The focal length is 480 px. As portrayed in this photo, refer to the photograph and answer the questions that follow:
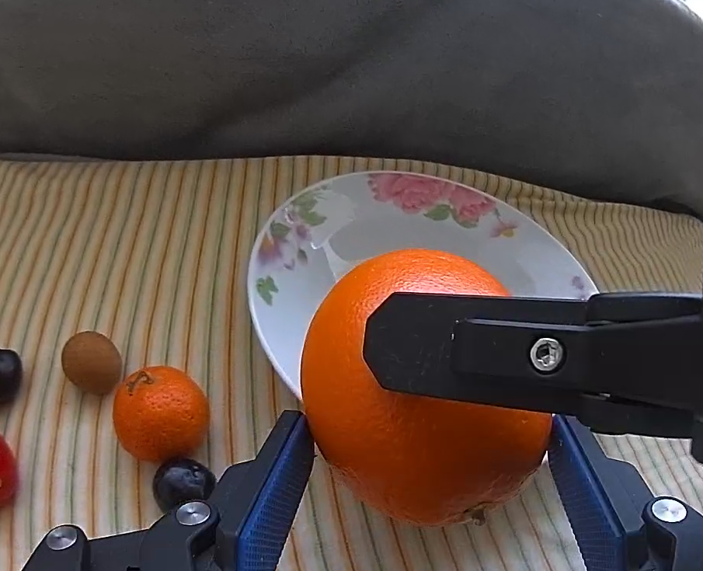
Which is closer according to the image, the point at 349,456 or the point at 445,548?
the point at 349,456

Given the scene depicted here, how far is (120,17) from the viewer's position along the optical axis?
0.20m

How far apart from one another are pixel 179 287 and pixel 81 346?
0.209 ft

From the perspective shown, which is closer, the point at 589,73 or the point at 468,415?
the point at 468,415

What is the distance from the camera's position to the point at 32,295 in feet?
0.65

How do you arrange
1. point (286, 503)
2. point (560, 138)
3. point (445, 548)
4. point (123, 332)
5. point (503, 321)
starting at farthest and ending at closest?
point (560, 138), point (123, 332), point (445, 548), point (286, 503), point (503, 321)

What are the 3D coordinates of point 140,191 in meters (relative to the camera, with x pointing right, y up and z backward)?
(-0.123, 0.053, -0.253)

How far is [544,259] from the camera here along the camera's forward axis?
0.25 m

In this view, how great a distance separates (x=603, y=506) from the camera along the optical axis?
0.07 meters

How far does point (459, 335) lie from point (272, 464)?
48mm

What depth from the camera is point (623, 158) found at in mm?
331

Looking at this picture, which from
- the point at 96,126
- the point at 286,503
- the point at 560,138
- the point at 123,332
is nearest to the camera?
the point at 286,503

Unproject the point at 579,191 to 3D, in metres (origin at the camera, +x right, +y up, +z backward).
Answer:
(0.183, 0.078, -0.353)

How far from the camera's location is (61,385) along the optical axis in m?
0.17

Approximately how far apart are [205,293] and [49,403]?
92mm

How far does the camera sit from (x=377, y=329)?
92mm

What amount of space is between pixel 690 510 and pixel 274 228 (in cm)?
19.4

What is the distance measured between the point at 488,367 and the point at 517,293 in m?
0.19

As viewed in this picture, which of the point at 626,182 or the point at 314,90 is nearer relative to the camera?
the point at 314,90

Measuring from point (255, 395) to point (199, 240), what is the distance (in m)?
0.10

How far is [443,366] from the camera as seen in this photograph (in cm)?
8.1

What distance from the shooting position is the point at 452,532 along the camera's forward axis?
163mm

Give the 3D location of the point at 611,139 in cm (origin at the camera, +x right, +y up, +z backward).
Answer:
(19.8, 11.6, -31.9)
